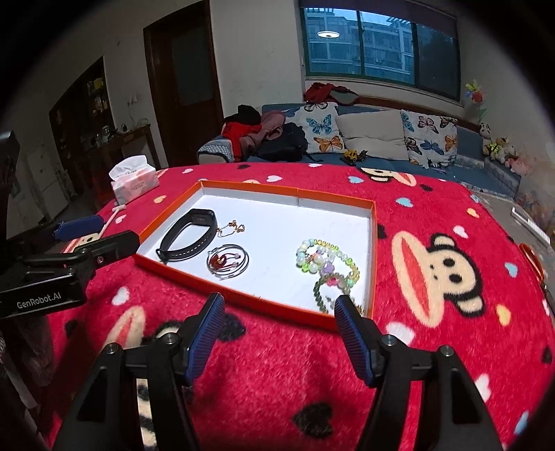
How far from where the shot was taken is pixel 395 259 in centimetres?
23.9

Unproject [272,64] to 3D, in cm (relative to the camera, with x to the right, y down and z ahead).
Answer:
(-5.8, -161.6, 146.7)

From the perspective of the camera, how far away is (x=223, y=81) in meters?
1.614

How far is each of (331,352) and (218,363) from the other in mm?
100

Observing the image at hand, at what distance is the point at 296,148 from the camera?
1332 millimetres

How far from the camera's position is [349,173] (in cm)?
42.7

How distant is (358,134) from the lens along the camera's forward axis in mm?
1500

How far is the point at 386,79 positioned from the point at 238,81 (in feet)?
5.785

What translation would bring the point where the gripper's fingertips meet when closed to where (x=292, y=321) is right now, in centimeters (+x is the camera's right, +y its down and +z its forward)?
(1.3, 4.2, 6.5)

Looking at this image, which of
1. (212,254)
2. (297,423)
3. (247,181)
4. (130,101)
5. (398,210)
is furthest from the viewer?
(130,101)

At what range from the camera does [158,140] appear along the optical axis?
2.121 metres

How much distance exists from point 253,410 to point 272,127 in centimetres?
164.4

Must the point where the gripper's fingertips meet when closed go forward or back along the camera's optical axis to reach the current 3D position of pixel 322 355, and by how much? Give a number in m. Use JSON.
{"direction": "forward", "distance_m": 0.035}

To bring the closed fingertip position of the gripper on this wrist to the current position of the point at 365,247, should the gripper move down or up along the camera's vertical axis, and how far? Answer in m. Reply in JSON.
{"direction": "up", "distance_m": 0.027}

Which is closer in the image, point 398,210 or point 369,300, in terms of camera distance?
point 369,300

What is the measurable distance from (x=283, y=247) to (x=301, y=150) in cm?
125.6

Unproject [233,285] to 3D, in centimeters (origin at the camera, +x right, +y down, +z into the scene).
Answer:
(-4.9, 5.0, 22.7)

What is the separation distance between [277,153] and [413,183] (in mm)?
1135

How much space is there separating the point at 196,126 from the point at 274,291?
2.654 m

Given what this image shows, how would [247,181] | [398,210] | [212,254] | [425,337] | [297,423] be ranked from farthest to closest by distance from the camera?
[247,181], [398,210], [212,254], [425,337], [297,423]

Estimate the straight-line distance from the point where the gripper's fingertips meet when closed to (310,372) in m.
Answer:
0.083

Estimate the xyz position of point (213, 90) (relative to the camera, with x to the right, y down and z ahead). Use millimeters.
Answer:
(-650, -1493, 1681)

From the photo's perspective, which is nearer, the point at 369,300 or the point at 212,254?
the point at 369,300

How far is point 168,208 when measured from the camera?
0.308m

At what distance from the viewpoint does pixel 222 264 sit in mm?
251

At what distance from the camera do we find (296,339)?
0.589ft

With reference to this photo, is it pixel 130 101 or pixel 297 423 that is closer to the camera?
pixel 297 423
